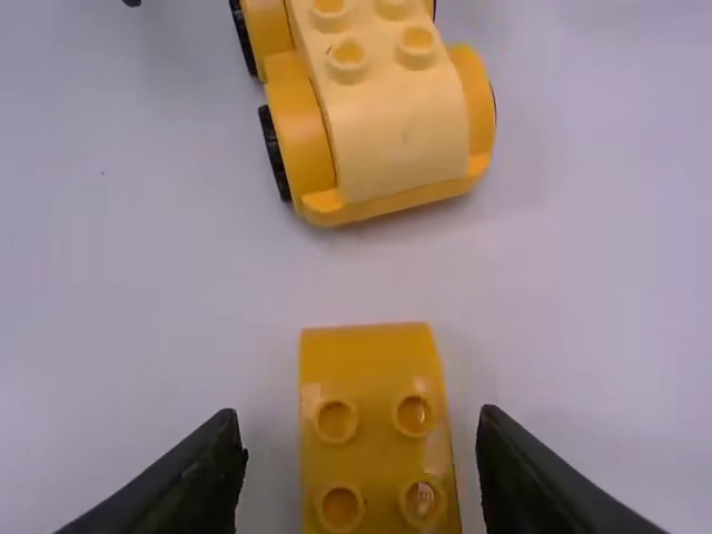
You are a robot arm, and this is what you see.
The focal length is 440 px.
1. Would the jaws have to travel up or down in the wrist-cam image to be aimed directly at the curved yellow block seen at [375, 366]?
It's up.
2. Estimate the distance from the fingertips to the deep amber-yellow curved plastic block seen at [375, 444].
The gap is 13 mm.
3. How far do I shift left or right to line up with the curved yellow block seen at [375, 366]?
3 mm to the right to line up with the curved yellow block seen at [375, 366].
